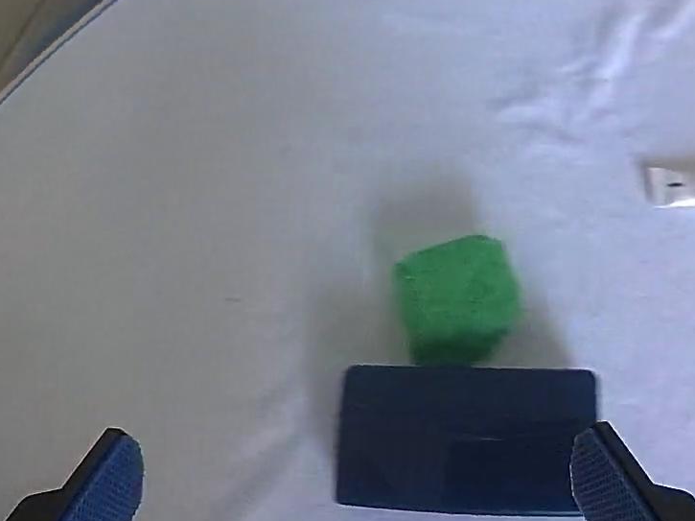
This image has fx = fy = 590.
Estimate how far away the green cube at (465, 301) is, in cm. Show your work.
True span ≈ 4.8 cm
Opposite edges: (400, 320), (519, 286)
Span in pixels = √((519 - 400)² + (320 - 286)²) = 124 px
Distance from the camera = focal length · true span / span in pixels = 590 · 4.8 / 124 = 22.8 cm
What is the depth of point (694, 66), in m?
0.27
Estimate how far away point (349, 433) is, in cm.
20.2
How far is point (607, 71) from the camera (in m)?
0.28
